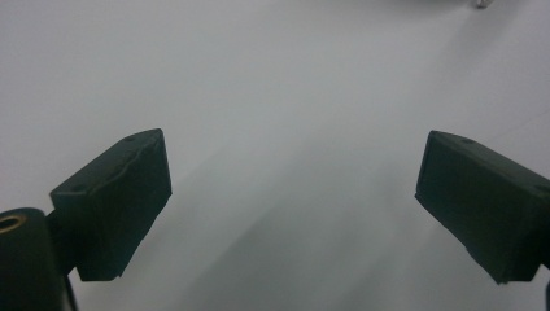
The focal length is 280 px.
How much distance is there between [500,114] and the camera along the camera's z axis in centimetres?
14.1

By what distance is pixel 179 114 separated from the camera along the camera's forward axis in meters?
0.162

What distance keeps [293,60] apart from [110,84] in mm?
121

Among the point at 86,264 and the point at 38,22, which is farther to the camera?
the point at 38,22

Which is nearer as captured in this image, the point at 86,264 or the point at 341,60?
the point at 86,264

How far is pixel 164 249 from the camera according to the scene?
0.120m

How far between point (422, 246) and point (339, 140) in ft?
0.195

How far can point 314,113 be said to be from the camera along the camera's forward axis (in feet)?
0.501

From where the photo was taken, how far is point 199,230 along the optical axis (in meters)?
0.123

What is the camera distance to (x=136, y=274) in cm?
11.5

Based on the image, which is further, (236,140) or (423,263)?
(236,140)

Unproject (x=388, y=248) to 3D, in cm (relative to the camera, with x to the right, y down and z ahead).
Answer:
(4.5, 3.6, 10.9)

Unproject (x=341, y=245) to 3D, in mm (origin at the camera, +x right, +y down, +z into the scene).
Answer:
(27, 36, 111)

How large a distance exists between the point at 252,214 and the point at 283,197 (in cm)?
1.6

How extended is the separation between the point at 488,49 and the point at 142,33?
241 mm

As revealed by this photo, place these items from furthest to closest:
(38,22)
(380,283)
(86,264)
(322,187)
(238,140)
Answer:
(38,22), (238,140), (322,187), (380,283), (86,264)

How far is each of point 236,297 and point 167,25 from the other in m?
0.206

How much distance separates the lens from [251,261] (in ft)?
0.368

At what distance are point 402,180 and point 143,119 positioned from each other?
0.142 m

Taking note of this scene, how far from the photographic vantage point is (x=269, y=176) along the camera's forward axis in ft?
0.437

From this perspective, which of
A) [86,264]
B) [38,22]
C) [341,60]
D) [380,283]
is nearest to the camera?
[86,264]

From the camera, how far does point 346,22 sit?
0.656ft

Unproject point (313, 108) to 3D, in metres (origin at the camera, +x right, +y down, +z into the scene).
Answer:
(0.022, -0.026, 0.155)
